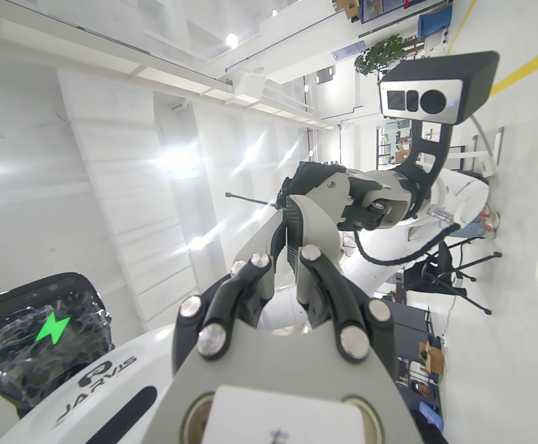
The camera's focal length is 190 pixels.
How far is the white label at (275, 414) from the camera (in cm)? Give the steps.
Actual size ≈ 3.8 cm
Endpoints: (210, 414), (361, 414)
Size in pixels = 361 - 210 = 151 px
Distance from the camera = focal length * actual size / size in pixels = 190 * 3.8 / 151 = 4.8 cm
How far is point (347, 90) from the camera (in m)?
6.70
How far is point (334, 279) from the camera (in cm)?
7.7
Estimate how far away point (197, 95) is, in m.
4.53
